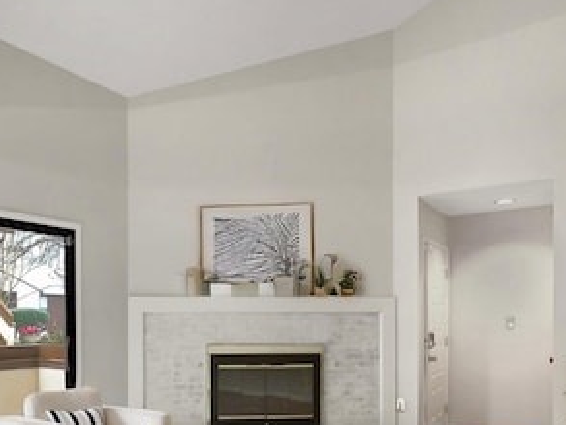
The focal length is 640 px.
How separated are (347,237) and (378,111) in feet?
3.74

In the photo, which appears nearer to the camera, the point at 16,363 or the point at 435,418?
the point at 16,363

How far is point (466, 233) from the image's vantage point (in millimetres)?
6824

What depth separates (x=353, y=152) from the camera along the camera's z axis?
594 cm

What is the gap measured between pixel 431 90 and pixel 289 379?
2.74 meters

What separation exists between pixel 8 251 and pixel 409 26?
388cm

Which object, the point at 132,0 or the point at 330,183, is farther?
the point at 330,183

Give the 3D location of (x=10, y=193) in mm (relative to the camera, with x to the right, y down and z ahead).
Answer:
(-2030, -144, 4593)

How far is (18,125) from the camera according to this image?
473 centimetres

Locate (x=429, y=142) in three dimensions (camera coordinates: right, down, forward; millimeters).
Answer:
(1202, -559, 5749)

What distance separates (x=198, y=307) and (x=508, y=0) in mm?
3459

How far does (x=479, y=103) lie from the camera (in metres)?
5.52

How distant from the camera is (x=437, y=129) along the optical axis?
5718 mm

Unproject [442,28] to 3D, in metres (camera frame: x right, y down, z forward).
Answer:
(1.29, -1.49, 5.78)

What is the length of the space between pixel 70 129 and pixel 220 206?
1466 mm

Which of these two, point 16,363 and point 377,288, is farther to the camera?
point 377,288

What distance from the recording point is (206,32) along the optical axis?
17.2 feet

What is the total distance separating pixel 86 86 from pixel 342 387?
342 centimetres

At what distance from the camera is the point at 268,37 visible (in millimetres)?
5574

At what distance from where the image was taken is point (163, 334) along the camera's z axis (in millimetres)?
5524

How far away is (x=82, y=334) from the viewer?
200 inches
